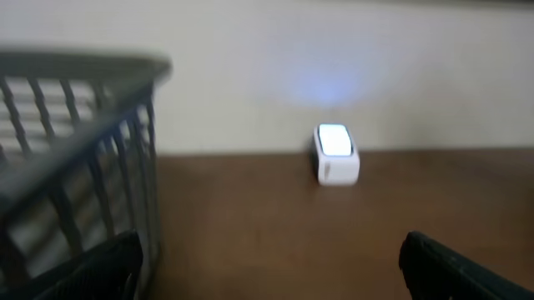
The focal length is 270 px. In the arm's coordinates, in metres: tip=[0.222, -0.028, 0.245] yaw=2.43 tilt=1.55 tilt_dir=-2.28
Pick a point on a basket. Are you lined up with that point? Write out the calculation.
Basket: pixel (78, 152)
Spot straight below the gripper: below the picture
Error right in the picture: about -0.098 m
Error up in the picture: about 0.052 m
Picture right, in the arm's axes = (cos(yaw), sin(yaw)) = (cos(2.43), sin(2.43)) = (-0.757, 0.653)
Picture up, in the arm's axes = (-sin(yaw), cos(yaw)) = (-0.653, -0.757)
Move = error right * picture right + error up * picture up = -0.098 * (-0.757, 0.653) + 0.052 * (-0.653, -0.757) = (0.040, -0.103) m
Goal = tip + move = (0.222, -0.028) + (0.040, -0.103) = (0.262, -0.131) m
Length of the move = sqrt(0.040^2 + (-0.103)^2) = 0.110 m
Lined up (within 0.02 m)? 0.110 >= 0.02, so no
